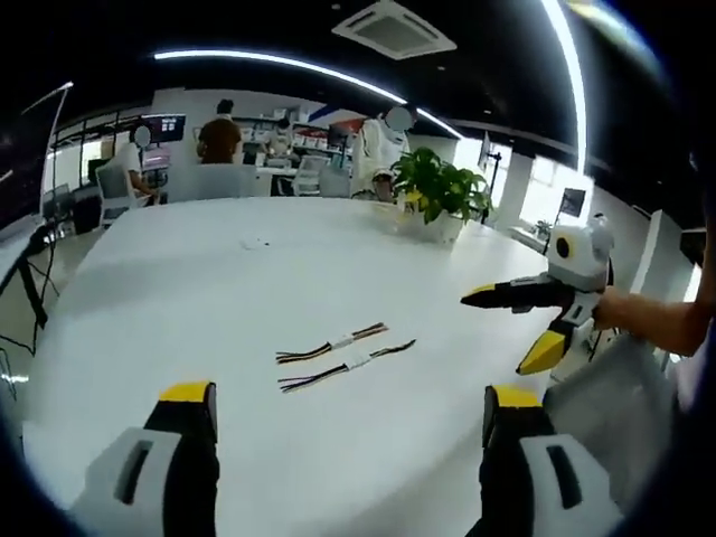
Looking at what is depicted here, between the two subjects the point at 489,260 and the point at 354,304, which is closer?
the point at 354,304

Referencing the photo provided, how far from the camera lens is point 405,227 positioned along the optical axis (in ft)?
2.639

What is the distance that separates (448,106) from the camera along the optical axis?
12.098ft

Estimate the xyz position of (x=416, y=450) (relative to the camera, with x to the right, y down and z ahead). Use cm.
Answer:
(5.5, 15.9, 16.9)

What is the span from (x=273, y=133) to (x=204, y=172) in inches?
188.38

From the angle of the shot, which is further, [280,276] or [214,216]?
[214,216]

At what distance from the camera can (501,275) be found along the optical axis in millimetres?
646

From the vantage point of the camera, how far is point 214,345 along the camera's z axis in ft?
0.765

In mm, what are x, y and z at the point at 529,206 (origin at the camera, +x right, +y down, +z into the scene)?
(3731, -1520, 3905)

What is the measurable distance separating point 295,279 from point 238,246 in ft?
0.621

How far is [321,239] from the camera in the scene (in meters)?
0.604

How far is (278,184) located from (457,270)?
9.856 ft

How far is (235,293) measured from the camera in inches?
12.96

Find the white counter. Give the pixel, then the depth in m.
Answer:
(201, 291), 0.314 m

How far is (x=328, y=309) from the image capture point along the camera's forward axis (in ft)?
1.132

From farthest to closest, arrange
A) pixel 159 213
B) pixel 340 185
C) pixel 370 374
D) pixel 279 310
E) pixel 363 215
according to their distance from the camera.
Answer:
pixel 340 185, pixel 363 215, pixel 159 213, pixel 279 310, pixel 370 374

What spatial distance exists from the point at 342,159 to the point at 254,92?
2.994 metres

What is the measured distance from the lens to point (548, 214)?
358.6cm
